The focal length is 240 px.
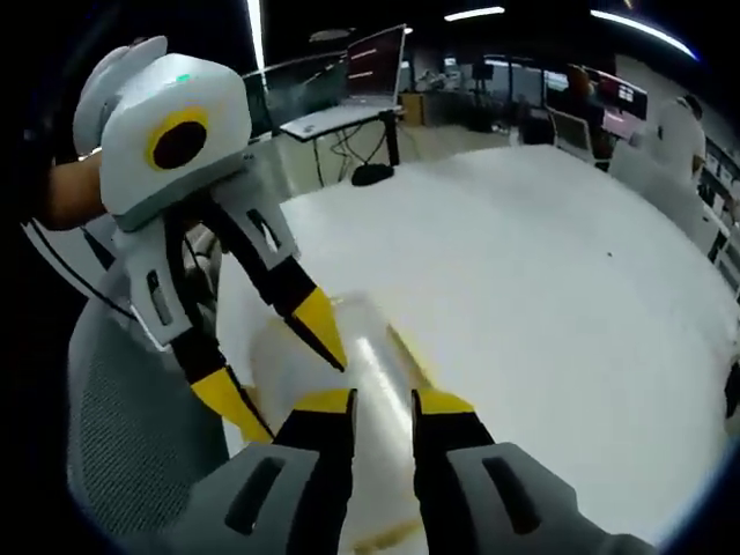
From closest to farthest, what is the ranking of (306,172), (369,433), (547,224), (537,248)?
(369,433)
(537,248)
(547,224)
(306,172)

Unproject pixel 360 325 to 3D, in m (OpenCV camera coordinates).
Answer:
(-0.021, 0.047, 0.255)

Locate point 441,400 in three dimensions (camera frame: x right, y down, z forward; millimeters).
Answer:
(26, 51, 93)

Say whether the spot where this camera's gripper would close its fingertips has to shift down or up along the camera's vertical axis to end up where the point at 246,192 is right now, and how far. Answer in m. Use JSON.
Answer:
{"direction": "up", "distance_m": 0.103}

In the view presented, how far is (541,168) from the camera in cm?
52.9

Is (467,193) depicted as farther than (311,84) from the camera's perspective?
No

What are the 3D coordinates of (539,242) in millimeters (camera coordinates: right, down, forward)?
(241, -58, 311)

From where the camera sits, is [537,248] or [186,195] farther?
[537,248]

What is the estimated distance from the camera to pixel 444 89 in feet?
11.777

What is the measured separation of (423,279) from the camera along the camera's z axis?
0.948 feet

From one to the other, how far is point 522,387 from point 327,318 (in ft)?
0.599

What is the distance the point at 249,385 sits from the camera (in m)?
0.214

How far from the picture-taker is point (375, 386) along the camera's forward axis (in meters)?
0.206

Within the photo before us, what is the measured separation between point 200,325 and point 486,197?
0.469m

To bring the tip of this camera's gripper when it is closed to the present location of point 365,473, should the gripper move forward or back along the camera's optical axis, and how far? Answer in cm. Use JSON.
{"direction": "forward", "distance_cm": 2.3}

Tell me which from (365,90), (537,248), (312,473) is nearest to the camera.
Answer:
(312,473)

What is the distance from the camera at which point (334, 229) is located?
39.2 centimetres

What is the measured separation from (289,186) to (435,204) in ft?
6.572

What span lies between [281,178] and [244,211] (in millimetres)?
2207

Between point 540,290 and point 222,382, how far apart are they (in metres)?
0.315

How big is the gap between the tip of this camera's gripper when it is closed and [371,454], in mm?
95

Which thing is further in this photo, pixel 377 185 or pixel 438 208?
pixel 377 185

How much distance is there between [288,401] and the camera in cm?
20.1

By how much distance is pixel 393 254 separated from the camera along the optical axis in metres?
0.326

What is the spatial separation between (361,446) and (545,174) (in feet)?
2.316

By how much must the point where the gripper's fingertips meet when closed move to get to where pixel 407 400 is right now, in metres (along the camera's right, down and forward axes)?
(0.012, 0.049, 0.066)

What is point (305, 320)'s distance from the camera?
121 millimetres
